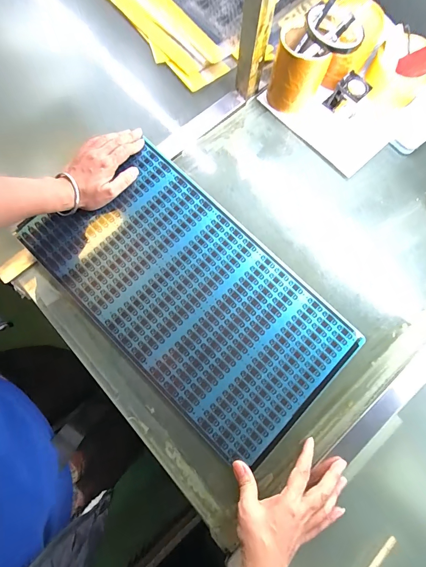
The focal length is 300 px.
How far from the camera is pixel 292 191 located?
1.597ft

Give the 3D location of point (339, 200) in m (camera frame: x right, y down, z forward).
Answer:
(0.203, -0.135, 0.483)

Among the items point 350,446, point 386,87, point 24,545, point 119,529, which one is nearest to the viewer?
point 24,545

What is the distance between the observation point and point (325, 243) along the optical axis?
1.533ft

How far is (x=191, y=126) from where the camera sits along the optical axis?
502 millimetres

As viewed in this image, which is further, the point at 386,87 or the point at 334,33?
the point at 386,87

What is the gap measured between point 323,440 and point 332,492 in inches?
2.30

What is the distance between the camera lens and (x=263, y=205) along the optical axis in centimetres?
47.4

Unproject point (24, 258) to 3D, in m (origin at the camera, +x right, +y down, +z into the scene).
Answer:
(-0.282, -0.038, 0.449)

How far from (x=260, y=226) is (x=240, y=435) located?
0.298 meters

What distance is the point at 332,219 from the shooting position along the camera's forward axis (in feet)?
1.568

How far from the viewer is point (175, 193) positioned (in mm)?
475

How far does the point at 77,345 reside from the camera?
430 millimetres

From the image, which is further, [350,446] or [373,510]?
[373,510]

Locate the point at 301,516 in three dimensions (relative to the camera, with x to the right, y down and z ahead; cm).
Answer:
(10.2, 27.0, 34.7)

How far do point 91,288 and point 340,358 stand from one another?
0.372 m

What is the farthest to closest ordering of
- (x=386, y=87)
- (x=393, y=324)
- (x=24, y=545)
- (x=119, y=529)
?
(x=119, y=529), (x=386, y=87), (x=393, y=324), (x=24, y=545)

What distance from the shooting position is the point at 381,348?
17.10 inches

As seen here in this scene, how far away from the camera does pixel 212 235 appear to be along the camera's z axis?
459mm

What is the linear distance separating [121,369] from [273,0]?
0.517m

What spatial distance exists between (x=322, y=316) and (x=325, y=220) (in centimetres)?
15.5

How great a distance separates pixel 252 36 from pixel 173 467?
0.599 m
